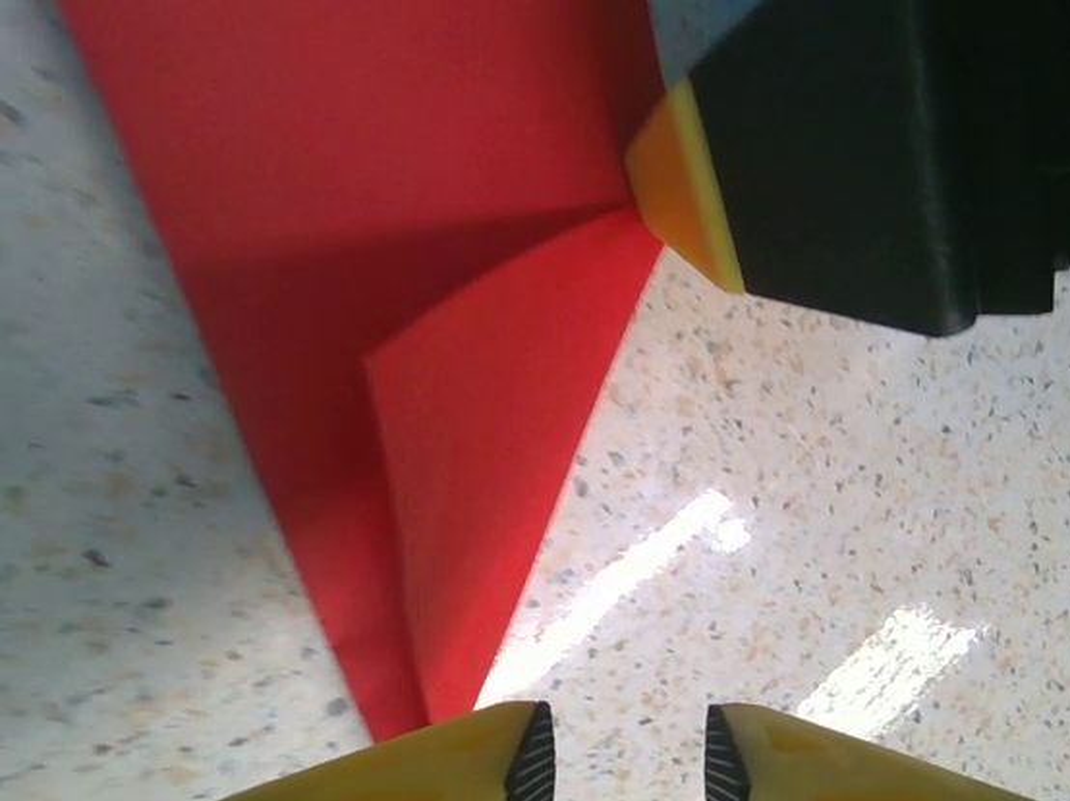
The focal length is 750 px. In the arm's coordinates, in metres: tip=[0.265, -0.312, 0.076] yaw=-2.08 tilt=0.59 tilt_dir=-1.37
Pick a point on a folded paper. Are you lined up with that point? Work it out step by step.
Folded paper: at (389, 253)
Where the gripper would land: (486, 604)
Error right in the picture ~ -0.018 m
Error up in the picture ~ 0.067 m
Picture right, in the arm's axes = (cos(yaw), sin(yaw)) = (cos(-2.08), sin(-2.08)) = (-0.487, -0.873)
Picture up, in the arm's axes = (-sin(yaw), cos(yaw)) = (0.873, -0.487)
Move = error right * picture right + error up * picture up = -0.018 * (-0.487, -0.873) + 0.067 * (0.873, -0.487) = (0.067, -0.017) m
Goal = tip + move = (0.265, -0.312) + (0.067, -0.017) = (0.332, -0.329) m
Length of the move = sqrt(0.067**2 + (-0.017)**2) = 0.069 m
Lined up (within 0.02 m)? 0.069 >= 0.02, so no
